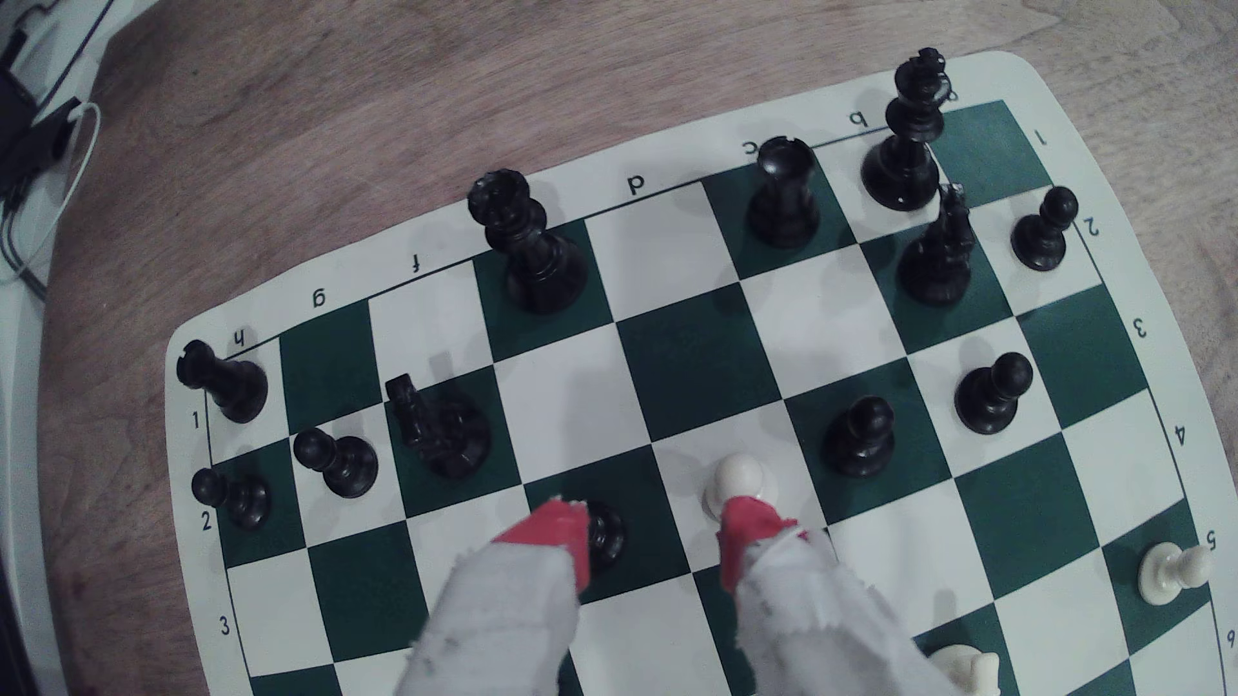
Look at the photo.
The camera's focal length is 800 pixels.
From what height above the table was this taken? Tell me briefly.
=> It's 8.2 inches up.
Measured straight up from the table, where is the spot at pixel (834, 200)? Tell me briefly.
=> Its height is 0.0 inches.
